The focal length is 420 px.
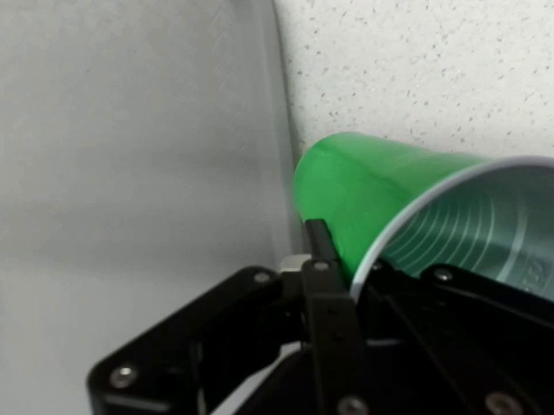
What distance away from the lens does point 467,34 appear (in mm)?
267

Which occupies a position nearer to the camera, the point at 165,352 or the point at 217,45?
the point at 165,352

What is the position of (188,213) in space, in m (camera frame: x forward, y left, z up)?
(0.283, 0.060, -0.004)

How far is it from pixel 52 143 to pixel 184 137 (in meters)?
0.081

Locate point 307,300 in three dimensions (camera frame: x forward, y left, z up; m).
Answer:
(0.106, -0.008, -0.023)

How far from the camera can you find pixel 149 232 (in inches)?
11.19

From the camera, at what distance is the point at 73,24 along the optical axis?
229mm

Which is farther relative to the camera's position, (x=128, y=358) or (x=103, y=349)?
(x=103, y=349)

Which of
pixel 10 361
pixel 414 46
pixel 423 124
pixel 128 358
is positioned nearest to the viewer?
pixel 128 358

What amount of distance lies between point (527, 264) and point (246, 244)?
0.176 meters

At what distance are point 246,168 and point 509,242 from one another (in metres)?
0.157

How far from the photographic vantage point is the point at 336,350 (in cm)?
8.7

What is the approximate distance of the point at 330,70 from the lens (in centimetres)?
26.4

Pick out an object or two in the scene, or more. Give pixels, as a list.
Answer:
- green cup [440, 217]

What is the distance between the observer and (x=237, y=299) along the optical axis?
0.364 ft

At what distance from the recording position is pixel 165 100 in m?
0.252

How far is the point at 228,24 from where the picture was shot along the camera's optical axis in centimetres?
24.1

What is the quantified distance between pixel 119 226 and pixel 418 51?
22.4 cm
